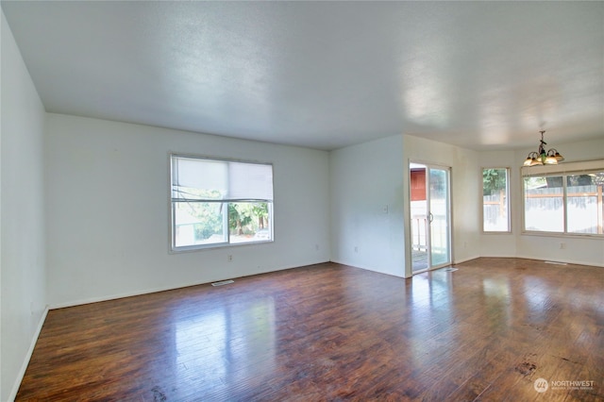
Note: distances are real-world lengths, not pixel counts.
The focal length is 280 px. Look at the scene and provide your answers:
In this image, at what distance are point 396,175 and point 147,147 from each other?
13.6ft

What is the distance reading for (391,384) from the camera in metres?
2.04

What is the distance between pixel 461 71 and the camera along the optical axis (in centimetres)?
262

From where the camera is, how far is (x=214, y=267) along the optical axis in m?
4.88

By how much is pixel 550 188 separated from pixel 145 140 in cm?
814

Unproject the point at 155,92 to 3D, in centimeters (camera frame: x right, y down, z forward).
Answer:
(-159, -117, 305)

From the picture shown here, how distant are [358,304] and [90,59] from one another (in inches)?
150

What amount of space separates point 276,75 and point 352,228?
3.95 m

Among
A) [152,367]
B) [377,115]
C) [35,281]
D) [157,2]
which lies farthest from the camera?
[377,115]

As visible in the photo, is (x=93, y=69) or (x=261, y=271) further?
(x=261, y=271)

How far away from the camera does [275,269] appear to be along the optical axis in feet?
18.4

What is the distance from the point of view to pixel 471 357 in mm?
2383

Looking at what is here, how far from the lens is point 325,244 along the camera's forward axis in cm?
645

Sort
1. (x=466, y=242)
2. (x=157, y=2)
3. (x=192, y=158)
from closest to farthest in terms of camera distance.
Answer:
(x=157, y=2)
(x=192, y=158)
(x=466, y=242)

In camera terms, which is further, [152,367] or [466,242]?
[466,242]

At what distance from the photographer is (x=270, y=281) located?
191 inches

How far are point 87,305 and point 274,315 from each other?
2.59 metres

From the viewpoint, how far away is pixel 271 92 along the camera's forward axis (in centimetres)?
305

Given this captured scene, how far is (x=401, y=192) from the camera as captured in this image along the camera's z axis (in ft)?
16.2

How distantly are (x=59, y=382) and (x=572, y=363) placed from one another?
4002 mm

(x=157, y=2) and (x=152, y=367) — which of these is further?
(x=152, y=367)

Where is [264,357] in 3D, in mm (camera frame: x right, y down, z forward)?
(-325, 1360, 2449)

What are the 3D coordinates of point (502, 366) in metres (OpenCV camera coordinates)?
(1.60, 1.32, 2.24)
